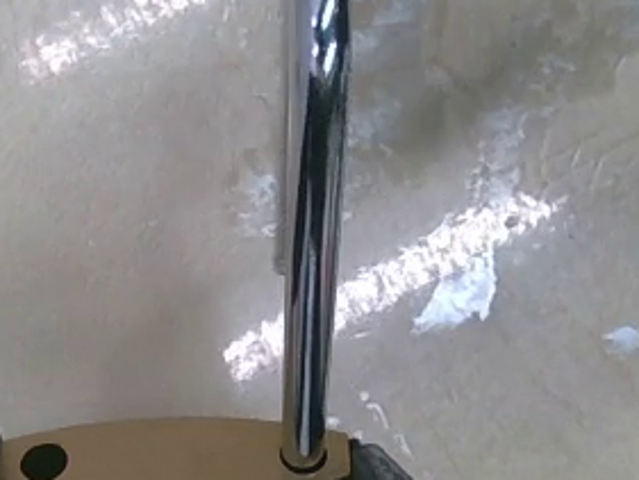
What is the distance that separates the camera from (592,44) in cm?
23.2

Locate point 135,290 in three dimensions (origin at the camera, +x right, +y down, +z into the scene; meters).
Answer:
(-0.044, 0.012, 0.208)

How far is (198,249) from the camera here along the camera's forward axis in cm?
21.1

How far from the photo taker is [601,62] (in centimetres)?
23.3

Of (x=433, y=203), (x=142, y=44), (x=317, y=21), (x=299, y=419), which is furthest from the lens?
(x=433, y=203)

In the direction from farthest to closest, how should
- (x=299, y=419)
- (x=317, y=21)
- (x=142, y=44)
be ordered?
(x=142, y=44), (x=299, y=419), (x=317, y=21)

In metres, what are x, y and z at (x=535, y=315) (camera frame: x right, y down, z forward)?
(0.055, 0.020, 0.235)

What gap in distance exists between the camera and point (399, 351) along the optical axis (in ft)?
0.742

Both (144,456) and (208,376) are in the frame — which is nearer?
(144,456)

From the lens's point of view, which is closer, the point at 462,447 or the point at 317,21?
the point at 317,21

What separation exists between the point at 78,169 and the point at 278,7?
60 mm

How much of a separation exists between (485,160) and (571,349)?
0.182 feet

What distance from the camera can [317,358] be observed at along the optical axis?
12.4 centimetres

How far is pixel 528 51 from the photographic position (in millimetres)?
228

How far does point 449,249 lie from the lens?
22.7cm

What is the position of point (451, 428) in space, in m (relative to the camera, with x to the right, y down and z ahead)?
(0.034, 0.049, 0.232)

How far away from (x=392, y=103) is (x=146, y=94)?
0.194 feet

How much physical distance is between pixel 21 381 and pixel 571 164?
14.6 centimetres

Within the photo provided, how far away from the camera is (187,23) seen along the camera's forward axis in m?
0.206

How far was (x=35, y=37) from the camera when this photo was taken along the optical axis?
19.7 centimetres

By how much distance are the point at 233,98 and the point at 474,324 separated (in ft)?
0.273

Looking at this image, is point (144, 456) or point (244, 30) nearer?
point (144, 456)
